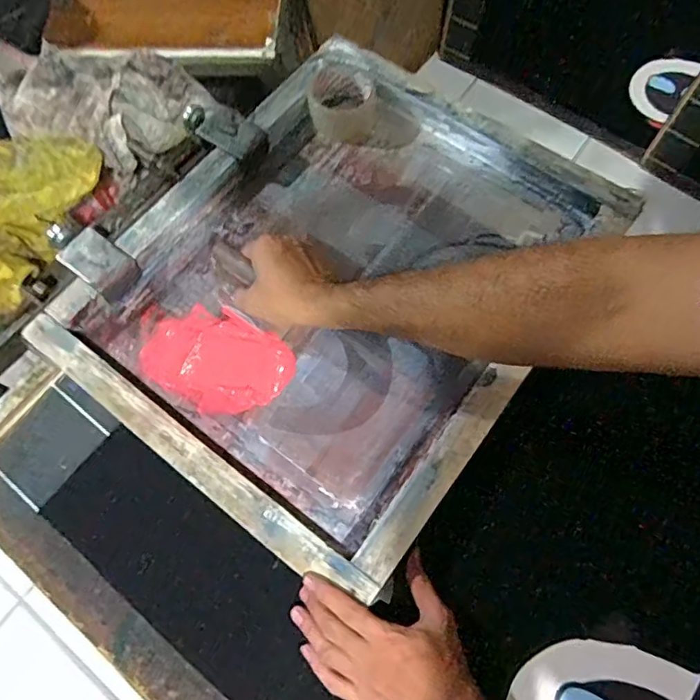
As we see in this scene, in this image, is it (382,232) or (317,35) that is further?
(317,35)

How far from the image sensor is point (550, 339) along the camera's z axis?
35.2 cm

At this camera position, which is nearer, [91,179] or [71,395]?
[71,395]

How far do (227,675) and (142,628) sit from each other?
0.094 m

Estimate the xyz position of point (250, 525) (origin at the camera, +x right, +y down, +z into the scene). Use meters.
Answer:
(-0.095, 0.167, 0.513)

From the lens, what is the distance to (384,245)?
0.663 metres

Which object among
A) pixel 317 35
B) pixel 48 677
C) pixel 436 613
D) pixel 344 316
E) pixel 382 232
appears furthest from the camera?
pixel 317 35

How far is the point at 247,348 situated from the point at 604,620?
45.2cm

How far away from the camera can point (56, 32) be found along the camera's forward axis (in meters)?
1.085

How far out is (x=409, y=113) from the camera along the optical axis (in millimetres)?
728

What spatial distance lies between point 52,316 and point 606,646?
66.0 centimetres

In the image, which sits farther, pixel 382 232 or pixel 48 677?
pixel 48 677

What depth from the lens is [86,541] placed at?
21.63 inches

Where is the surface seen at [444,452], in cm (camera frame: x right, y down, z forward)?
(9.4, 10.1, 53.4)

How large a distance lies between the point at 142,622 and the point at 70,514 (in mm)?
136

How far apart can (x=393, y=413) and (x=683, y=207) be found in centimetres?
143.4

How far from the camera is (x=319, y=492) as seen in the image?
0.554 meters

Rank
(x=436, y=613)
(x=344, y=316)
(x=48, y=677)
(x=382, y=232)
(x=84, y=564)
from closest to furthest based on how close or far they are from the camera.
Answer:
(x=344, y=316) < (x=436, y=613) < (x=84, y=564) < (x=382, y=232) < (x=48, y=677)

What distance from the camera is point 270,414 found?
58.5 cm

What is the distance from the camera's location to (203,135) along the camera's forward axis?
0.684 meters

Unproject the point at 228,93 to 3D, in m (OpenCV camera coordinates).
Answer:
(-0.244, -0.516, 1.079)

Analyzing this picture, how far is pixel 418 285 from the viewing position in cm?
41.6

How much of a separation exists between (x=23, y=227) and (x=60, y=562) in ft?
1.305
